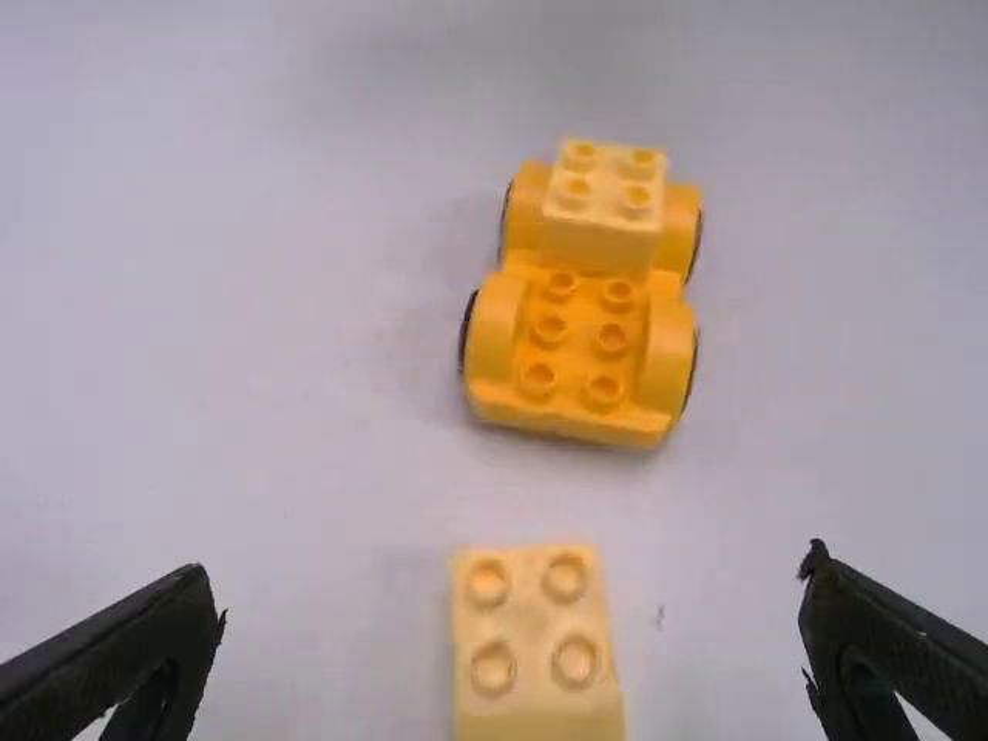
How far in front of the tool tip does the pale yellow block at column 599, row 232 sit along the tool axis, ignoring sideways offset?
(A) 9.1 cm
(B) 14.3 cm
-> (A) 9.1 cm
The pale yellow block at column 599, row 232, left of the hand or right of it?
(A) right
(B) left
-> (A) right
